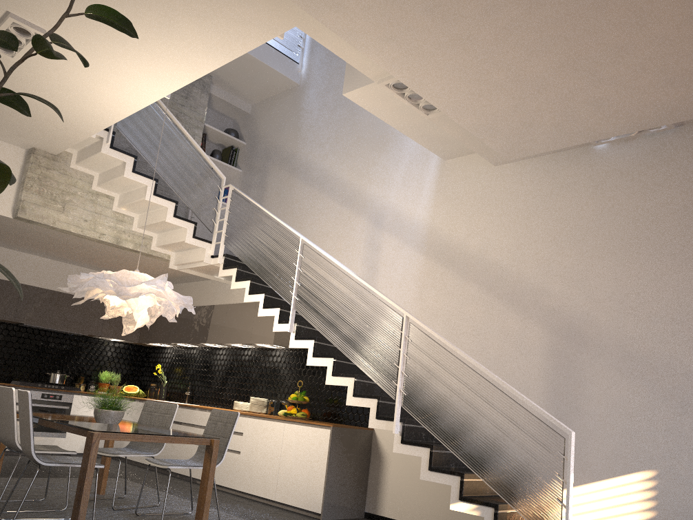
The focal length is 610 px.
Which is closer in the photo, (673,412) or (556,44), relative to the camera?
(556,44)

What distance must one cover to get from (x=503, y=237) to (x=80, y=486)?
4090 millimetres

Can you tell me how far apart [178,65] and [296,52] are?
4091 mm

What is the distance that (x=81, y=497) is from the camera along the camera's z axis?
152 inches

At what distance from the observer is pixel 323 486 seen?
5714mm

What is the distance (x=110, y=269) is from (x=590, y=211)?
6923mm

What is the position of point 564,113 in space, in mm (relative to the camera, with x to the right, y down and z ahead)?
(1658, -1114, 4702)

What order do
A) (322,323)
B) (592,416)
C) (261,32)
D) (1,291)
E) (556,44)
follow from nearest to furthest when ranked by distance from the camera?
(556,44) < (261,32) < (592,416) < (322,323) < (1,291)

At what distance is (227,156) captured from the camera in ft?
30.8

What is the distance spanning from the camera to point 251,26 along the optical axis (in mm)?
4314

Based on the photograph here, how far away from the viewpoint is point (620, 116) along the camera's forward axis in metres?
4.65

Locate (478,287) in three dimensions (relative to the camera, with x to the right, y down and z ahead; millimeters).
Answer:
(1262, 265, 5828)

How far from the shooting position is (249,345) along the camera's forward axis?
302 inches

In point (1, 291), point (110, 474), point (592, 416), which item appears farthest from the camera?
point (1, 291)

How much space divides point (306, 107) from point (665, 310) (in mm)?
5496

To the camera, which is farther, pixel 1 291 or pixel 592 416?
pixel 1 291

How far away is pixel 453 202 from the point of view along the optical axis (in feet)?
20.7

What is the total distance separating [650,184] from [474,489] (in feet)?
9.18

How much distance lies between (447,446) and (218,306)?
4.46 metres

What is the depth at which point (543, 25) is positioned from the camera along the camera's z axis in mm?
3757

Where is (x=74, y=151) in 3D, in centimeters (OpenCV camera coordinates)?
(-321, -128, 727)

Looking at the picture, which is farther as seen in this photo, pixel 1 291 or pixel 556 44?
pixel 1 291

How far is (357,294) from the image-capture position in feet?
18.3
